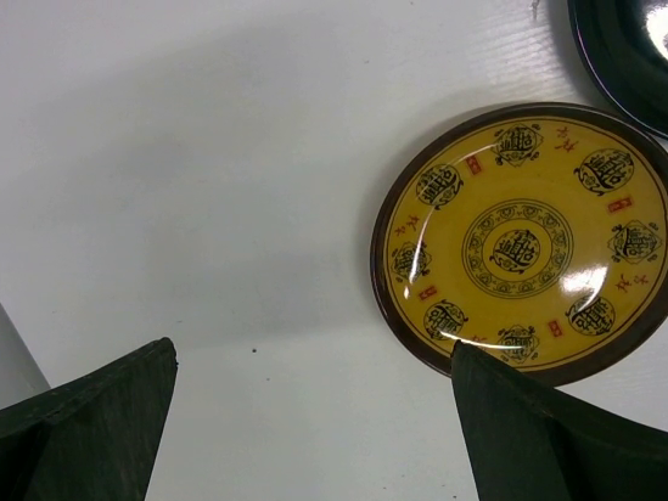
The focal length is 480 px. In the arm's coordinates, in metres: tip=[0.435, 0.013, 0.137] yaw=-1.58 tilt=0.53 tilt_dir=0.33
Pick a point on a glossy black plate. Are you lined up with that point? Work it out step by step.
Glossy black plate: at (650, 51)
Spot straight below the gripper: (364, 243)
Gap right in the picture ≈ 0.120 m
Gap up in the picture ≈ 0.093 m
Picture right, in the arm's axes = (cos(yaw), sin(yaw)) = (cos(-1.58), sin(-1.58)) = (-0.009, -1.000)
Picture up, in the arm's axes = (-sin(yaw), cos(yaw)) = (1.000, -0.009)
Move = gap right * picture right + gap up * picture up = 0.120 * (-0.009, -1.000) + 0.093 * (1.000, -0.009) = (0.092, -0.121) m
Target = tip + move = (0.435, 0.013) + (0.092, -0.121) = (0.527, -0.108) m
Length of the move = sqrt(0.092^2 + (-0.121)^2) = 0.152 m
Lined up (within 0.02 m)? 0.152 >= 0.02, so no
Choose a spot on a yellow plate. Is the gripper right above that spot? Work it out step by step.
Yellow plate: at (533, 237)
Spot straight below the gripper: (364, 243)
Gap right in the picture ≈ 0.088 m
Gap up in the picture ≈ 0.009 m
Picture right, in the arm's axes = (cos(yaw), sin(yaw)) = (cos(-1.58), sin(-1.58)) = (-0.009, -1.000)
Picture up, in the arm's axes = (-sin(yaw), cos(yaw)) = (1.000, -0.009)
Move = gap right * picture right + gap up * picture up = 0.088 * (-0.009, -1.000) + 0.009 * (1.000, -0.009) = (0.008, -0.088) m
Target = tip + move = (0.435, 0.013) + (0.008, -0.088) = (0.443, -0.075) m
Length of the move = sqrt(0.008^2 + (-0.088)^2) = 0.088 m
Lined up (within 0.02 m)? 0.088 >= 0.02, so no
